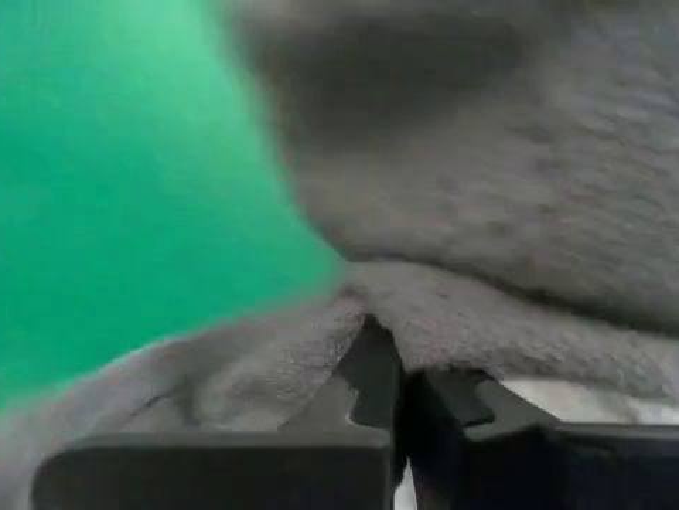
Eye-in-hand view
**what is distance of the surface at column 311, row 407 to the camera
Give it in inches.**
roughly 2.5 in

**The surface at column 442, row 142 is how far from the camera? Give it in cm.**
roughly 10.6 cm

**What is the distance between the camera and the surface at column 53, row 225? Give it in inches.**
roughly 11.3 in

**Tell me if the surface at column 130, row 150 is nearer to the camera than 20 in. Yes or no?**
yes

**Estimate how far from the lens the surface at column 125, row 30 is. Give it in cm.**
roughly 28.5 cm

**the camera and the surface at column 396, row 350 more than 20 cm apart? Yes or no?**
no

